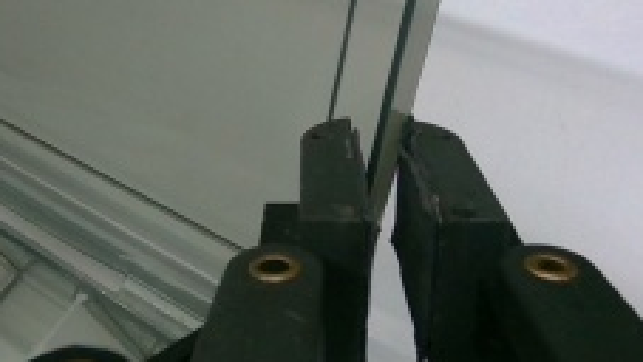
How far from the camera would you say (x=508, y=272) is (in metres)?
0.070

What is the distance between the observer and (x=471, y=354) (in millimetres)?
79

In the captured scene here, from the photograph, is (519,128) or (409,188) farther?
(519,128)

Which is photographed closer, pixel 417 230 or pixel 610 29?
pixel 417 230

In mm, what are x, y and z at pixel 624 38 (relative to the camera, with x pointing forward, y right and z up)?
(210, 105, 50)

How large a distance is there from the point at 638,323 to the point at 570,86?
15.5 cm

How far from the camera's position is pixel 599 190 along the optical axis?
0.585 ft

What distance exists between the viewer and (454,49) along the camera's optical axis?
21.4 centimetres

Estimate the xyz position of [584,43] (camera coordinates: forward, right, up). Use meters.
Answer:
(0.210, 0.091, 0.048)

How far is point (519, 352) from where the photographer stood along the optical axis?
0.065m

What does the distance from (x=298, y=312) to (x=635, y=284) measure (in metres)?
0.130

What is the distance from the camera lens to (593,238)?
17.1cm

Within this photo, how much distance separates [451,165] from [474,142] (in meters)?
0.109

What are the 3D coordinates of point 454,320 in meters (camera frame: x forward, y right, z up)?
(0.078, 0.017, -0.017)

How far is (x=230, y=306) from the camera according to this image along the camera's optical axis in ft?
0.213

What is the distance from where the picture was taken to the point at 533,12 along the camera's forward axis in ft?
0.723

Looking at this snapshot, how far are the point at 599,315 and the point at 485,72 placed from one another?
6.14 inches

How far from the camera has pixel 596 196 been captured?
178 millimetres

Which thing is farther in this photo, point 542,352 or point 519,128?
point 519,128

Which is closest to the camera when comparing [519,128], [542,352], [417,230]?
[542,352]

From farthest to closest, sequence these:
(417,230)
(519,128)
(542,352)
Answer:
(519,128), (417,230), (542,352)

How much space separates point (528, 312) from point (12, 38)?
139 millimetres
